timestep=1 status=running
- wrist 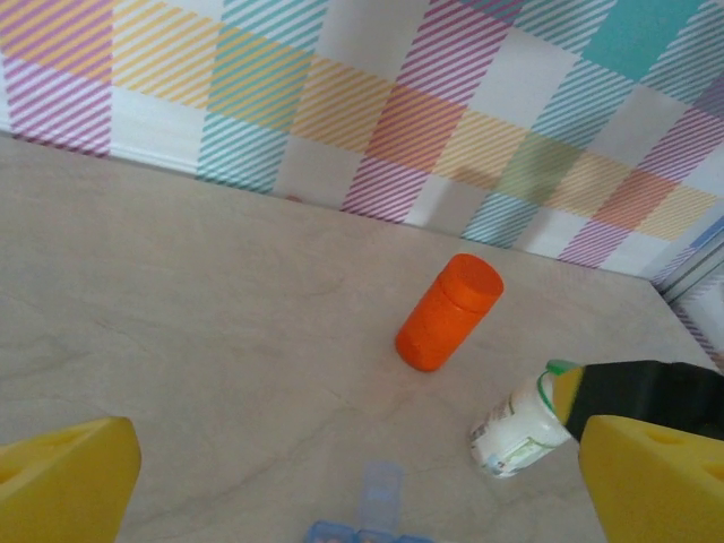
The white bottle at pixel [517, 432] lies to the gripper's right.
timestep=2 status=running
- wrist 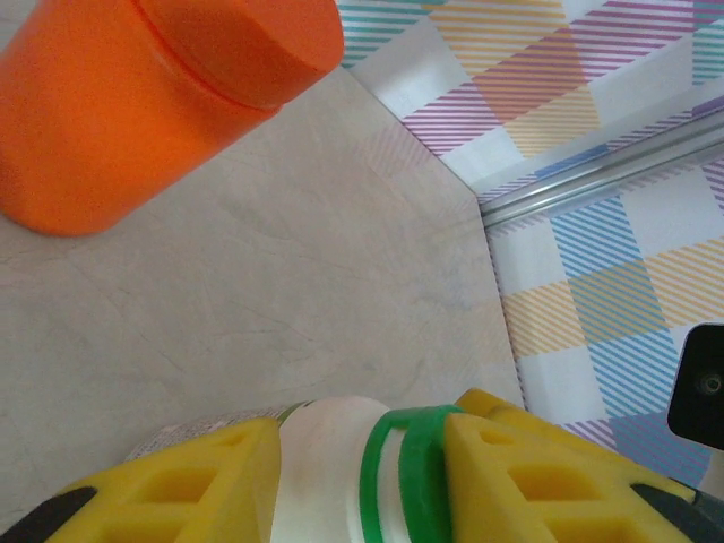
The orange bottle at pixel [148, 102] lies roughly 8.6 cm from the fingertips.
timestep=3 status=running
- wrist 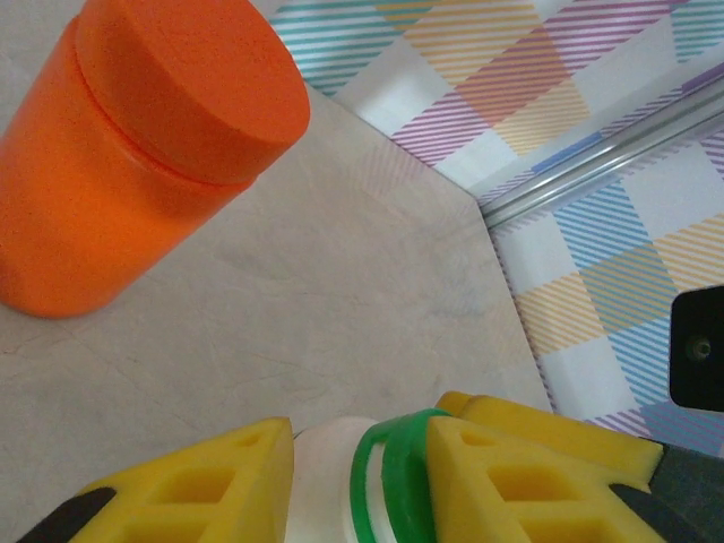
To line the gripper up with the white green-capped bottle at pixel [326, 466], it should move 0.7 cm to the left and 1.0 cm down.
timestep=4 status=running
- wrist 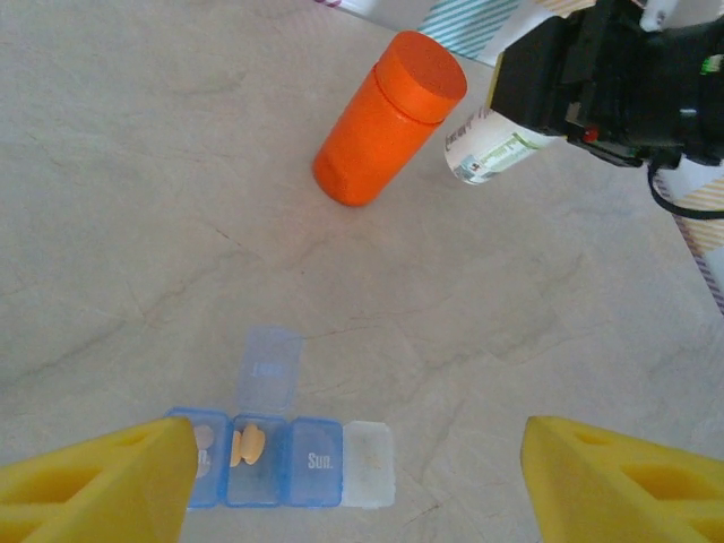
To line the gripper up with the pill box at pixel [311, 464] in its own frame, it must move 10.1 cm down.
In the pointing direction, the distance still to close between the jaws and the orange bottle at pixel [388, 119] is 19.5 cm.
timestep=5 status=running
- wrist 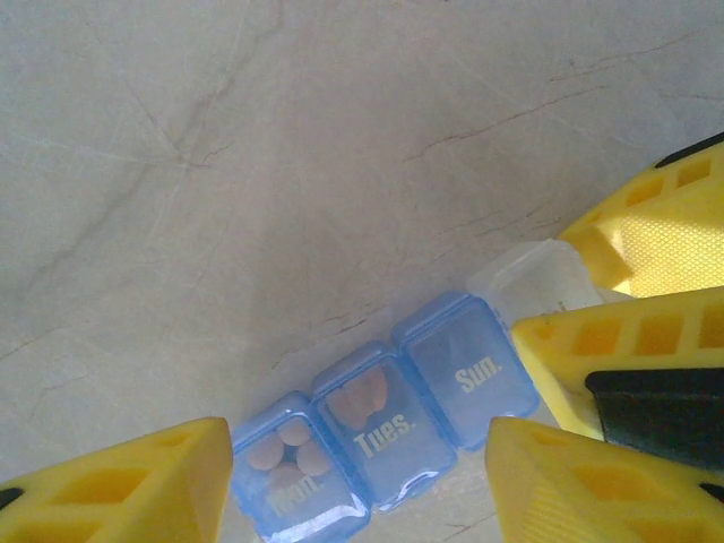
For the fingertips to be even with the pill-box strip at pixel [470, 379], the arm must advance 2.9 cm.
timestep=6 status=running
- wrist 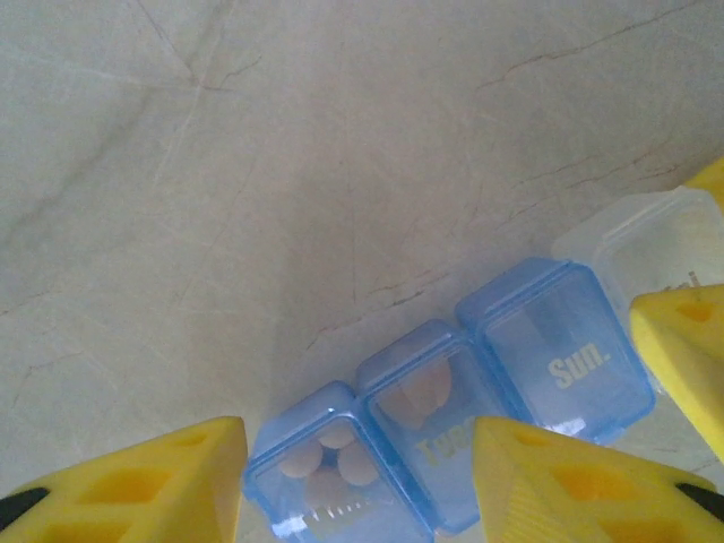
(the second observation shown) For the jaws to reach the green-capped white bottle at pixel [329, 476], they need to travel 0.6 cm to the left, 1.1 cm down and 0.0 cm back.
